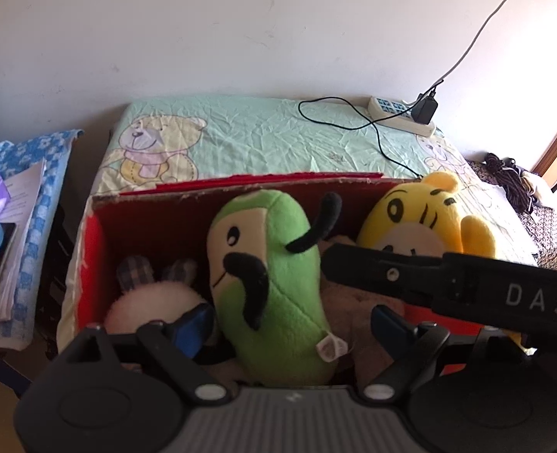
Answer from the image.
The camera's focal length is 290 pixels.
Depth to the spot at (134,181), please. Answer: 360 millimeters.
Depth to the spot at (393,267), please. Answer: 101 millimeters.
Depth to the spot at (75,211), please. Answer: 658 millimeters.
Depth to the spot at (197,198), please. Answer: 192 millimeters.
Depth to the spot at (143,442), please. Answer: 40 millimeters.
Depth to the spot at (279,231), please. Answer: 156 millimeters.
